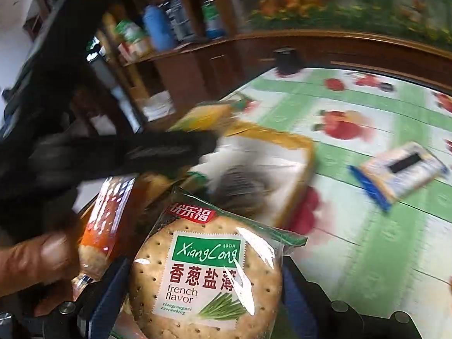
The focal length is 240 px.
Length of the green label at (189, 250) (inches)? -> 1.2 in
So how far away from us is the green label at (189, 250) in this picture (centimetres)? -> 10.8 cm
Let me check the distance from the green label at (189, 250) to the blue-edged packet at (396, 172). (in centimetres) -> 21.6 cm
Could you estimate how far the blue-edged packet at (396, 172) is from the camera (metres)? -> 0.177 m
